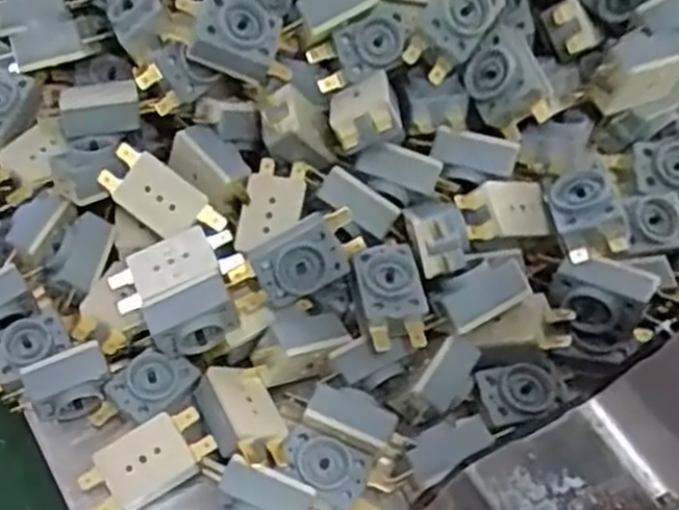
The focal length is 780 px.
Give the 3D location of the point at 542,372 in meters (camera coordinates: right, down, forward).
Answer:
(0.087, 0.053, 0.365)

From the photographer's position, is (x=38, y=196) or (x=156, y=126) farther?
(x=156, y=126)

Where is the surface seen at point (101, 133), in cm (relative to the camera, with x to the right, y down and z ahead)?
(-11.4, -5.9, 36.8)

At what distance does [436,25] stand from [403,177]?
0.219 feet

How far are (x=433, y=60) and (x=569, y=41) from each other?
0.08 metres

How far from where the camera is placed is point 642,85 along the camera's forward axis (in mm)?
397

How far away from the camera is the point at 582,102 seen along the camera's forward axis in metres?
0.41

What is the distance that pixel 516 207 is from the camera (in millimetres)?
376

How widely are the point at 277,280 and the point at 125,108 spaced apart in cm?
11.3

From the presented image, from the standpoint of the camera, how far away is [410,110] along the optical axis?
0.38 m

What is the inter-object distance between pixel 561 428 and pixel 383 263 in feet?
0.34

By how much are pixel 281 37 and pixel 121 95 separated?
0.259 ft

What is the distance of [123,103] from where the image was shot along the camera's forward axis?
0.37 m

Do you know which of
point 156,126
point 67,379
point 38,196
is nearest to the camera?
point 67,379

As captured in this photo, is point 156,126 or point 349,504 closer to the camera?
point 349,504

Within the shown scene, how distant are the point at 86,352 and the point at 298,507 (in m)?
0.11

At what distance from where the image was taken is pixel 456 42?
15.00 inches

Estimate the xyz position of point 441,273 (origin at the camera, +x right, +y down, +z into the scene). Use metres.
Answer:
(0.041, 0.009, 0.351)

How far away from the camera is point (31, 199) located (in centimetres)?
35.8

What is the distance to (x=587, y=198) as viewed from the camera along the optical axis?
0.37m

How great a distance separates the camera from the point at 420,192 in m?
0.38

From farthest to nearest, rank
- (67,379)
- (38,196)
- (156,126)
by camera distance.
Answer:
1. (156,126)
2. (38,196)
3. (67,379)

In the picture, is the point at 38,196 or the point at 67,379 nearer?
the point at 67,379
